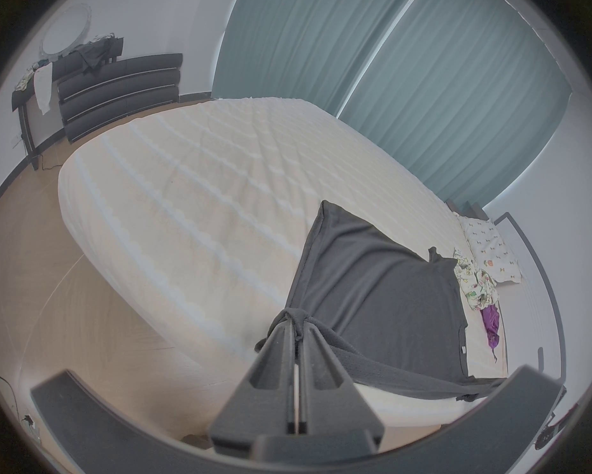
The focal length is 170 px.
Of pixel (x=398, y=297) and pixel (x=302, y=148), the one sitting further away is pixel (x=302, y=148).
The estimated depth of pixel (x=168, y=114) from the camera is 32.8 cm.
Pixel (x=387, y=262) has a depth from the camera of 32.9 cm.
